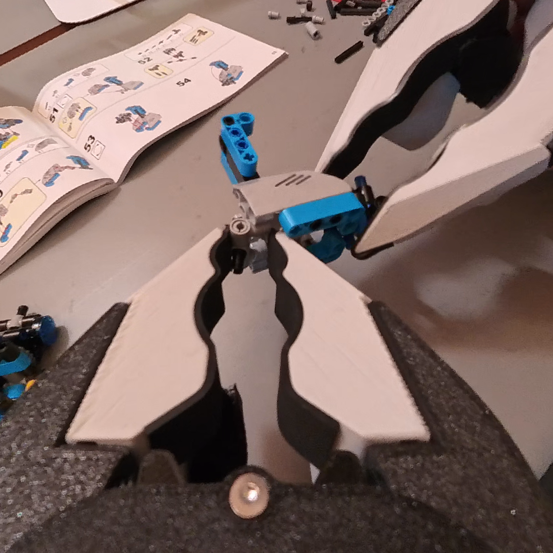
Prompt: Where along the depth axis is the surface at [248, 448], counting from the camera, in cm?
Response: 16.4

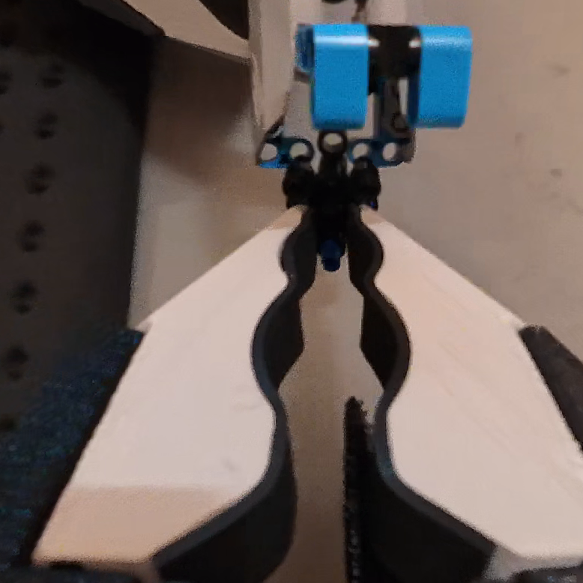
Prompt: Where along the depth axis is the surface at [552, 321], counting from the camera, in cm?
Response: 17.5

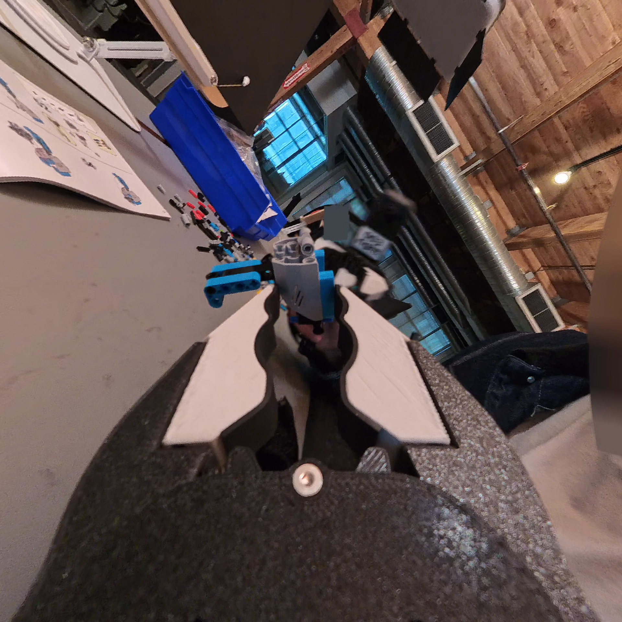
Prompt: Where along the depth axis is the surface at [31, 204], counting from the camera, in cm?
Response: 15.6

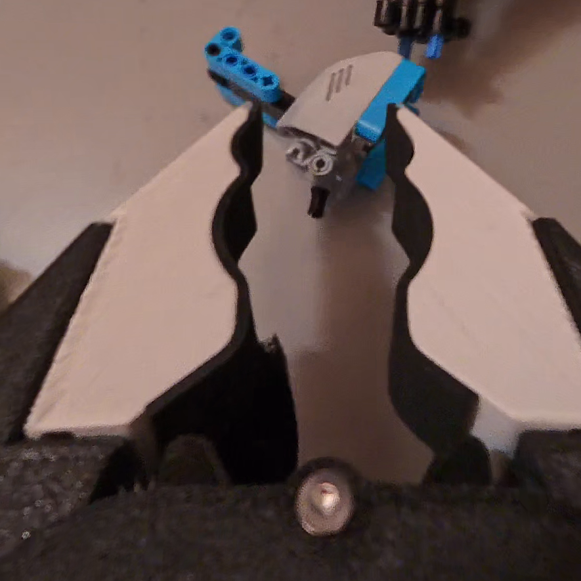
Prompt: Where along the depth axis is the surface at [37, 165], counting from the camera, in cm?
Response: 19.4

